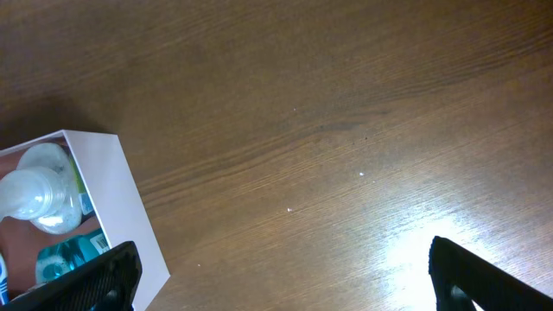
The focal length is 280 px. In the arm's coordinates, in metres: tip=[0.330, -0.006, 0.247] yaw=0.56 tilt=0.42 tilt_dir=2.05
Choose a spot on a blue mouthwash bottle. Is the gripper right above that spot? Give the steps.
Blue mouthwash bottle: pixel (70, 254)
Going straight down, the gripper lands at: (267, 181)
Error right in the picture ≈ -0.170 m
Error up in the picture ≈ -0.054 m
Picture right, in the arm's axes = (cos(yaw), sin(yaw)) = (cos(0.56), sin(0.56)) = (0.847, 0.531)
Picture up, in the arm's axes = (-sin(yaw), cos(yaw)) = (-0.531, 0.847)
Move = error right · picture right + error up · picture up = -0.170 · (0.847, 0.531) + (-0.054) · (-0.531, 0.847) = (-0.115, -0.136) m
New position = tip + move = (0.330, -0.006) + (-0.115, -0.136) = (0.215, -0.142) m
Length of the move = √((-0.115)² + (-0.136)²) = 0.178 m
Lined up (within 0.02 m)? 0.178 ≥ 0.02, so no
